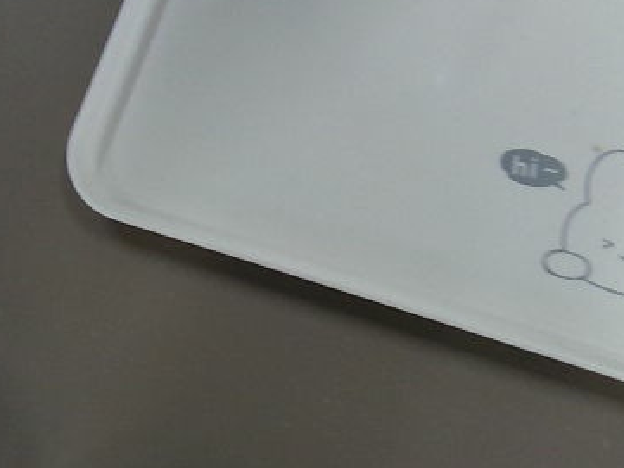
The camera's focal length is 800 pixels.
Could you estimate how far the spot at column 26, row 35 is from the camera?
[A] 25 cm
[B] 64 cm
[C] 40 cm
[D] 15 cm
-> [C]
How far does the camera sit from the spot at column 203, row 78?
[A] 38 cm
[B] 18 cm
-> [A]
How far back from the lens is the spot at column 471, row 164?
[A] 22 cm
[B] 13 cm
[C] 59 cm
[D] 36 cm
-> [D]
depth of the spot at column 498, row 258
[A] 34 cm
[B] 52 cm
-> [A]
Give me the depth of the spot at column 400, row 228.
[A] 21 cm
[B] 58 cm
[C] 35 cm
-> [C]
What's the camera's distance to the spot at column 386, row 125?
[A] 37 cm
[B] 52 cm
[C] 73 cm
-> [A]
